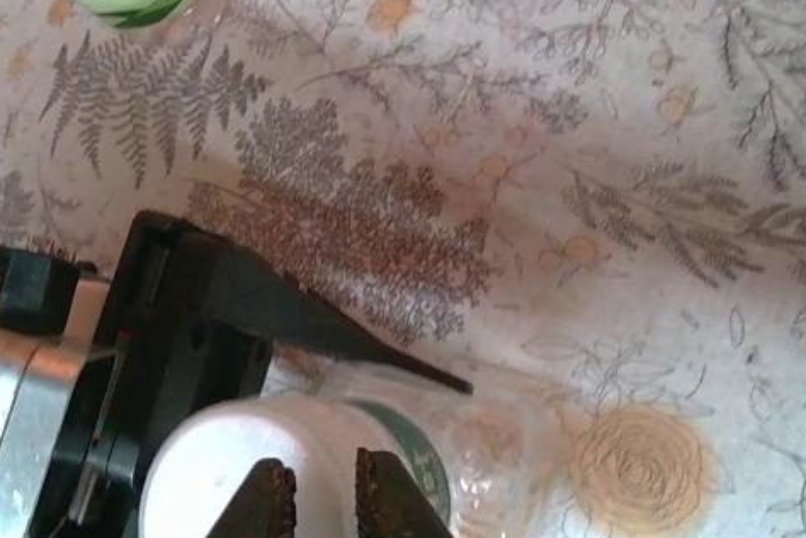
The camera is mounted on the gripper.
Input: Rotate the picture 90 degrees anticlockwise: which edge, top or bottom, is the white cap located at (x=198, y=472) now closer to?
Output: Bottom
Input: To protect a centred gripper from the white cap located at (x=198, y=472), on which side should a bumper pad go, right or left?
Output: Left
